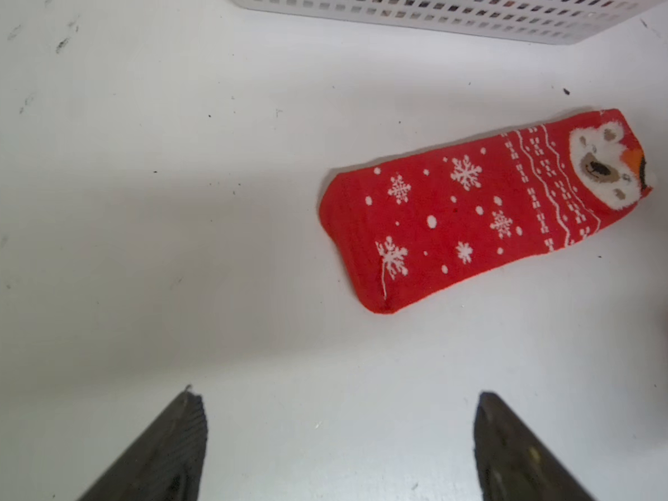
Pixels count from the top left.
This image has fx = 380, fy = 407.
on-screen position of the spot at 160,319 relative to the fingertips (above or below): above
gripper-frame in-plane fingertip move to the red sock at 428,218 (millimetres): right by 55, down by 26
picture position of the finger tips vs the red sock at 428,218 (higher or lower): lower
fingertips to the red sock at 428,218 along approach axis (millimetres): 137
